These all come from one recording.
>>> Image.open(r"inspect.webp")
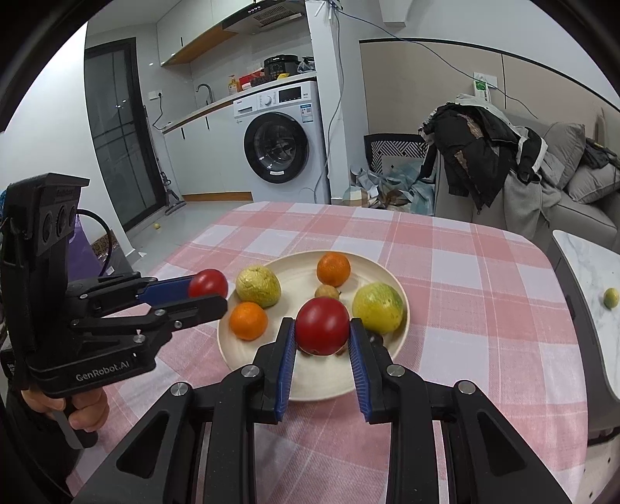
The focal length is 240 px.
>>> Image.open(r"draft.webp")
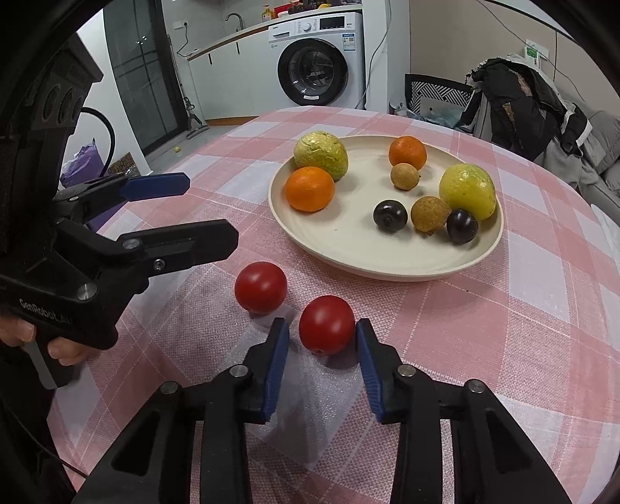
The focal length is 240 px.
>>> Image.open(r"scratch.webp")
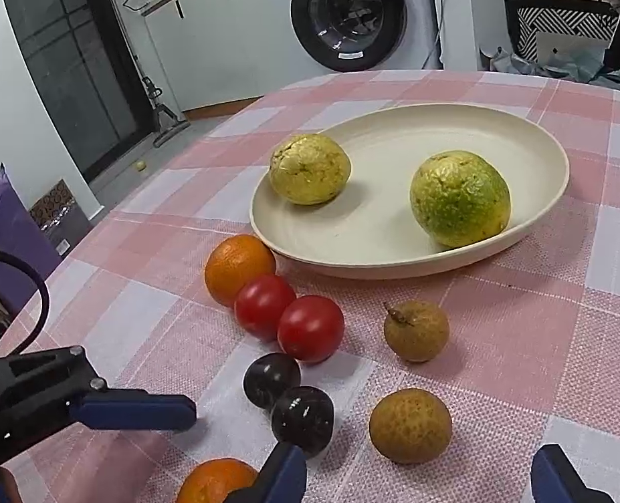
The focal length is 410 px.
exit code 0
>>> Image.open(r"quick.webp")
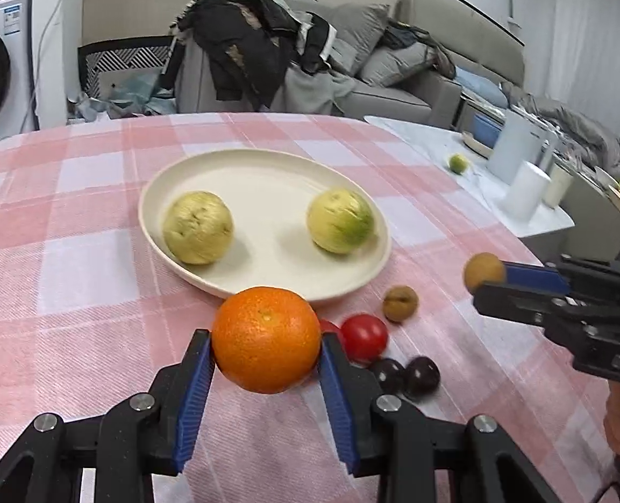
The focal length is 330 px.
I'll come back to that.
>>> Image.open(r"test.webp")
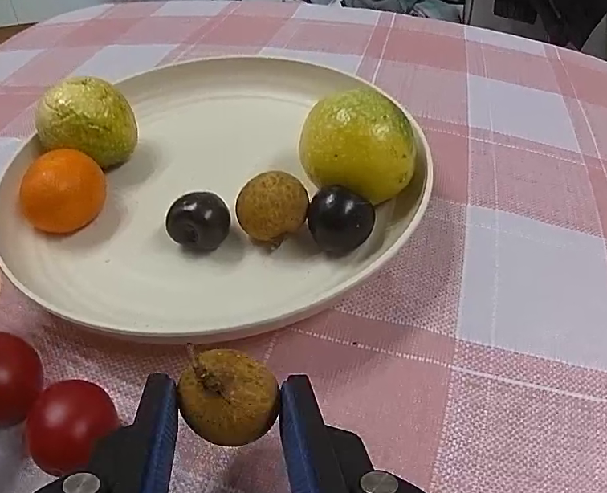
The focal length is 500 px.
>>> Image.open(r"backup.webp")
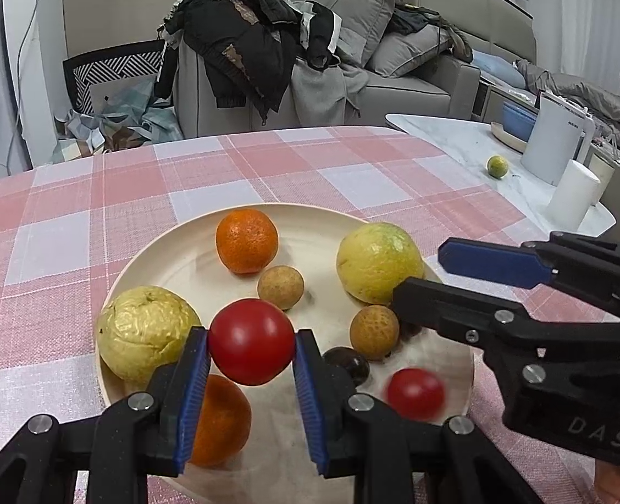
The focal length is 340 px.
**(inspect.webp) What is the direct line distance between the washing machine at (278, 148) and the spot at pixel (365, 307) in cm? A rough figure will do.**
157 cm

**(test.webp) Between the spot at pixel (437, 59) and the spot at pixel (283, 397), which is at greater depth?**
the spot at pixel (437, 59)

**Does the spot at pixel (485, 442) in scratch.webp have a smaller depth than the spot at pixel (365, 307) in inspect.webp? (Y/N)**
Y

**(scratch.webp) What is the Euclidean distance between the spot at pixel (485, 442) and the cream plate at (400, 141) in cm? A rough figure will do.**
24 cm

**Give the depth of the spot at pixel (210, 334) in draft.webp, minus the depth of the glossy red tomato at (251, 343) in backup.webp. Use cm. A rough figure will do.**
4 cm

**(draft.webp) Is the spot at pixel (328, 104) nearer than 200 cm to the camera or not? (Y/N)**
Y

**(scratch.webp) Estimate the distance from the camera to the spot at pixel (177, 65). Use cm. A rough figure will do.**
242 cm

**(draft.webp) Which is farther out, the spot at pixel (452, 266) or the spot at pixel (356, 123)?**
the spot at pixel (356, 123)

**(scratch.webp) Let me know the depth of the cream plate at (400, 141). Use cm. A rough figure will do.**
31 cm

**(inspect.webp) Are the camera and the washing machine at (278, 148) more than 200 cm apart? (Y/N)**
N

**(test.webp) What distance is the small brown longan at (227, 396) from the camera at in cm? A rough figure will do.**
11 cm

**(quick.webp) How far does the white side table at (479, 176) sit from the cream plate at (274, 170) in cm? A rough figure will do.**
79 cm

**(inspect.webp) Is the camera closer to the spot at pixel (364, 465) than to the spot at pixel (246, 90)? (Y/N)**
Y

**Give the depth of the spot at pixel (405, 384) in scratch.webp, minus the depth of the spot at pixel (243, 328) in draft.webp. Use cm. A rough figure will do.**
2 cm

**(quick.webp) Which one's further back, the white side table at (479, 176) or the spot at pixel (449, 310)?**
the white side table at (479, 176)

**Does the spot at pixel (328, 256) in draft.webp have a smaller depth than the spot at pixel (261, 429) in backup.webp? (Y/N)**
Y

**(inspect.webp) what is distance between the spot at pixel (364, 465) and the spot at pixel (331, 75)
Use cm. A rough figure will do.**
163 cm

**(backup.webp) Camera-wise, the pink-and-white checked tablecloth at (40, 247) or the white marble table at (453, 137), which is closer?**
the pink-and-white checked tablecloth

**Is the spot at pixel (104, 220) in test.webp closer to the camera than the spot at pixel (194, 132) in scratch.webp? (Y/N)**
Y

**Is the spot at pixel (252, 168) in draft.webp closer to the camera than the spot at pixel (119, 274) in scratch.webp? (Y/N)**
Y

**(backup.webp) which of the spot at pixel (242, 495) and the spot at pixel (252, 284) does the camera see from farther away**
the spot at pixel (252, 284)

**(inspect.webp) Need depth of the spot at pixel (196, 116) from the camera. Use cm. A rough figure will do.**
165 cm

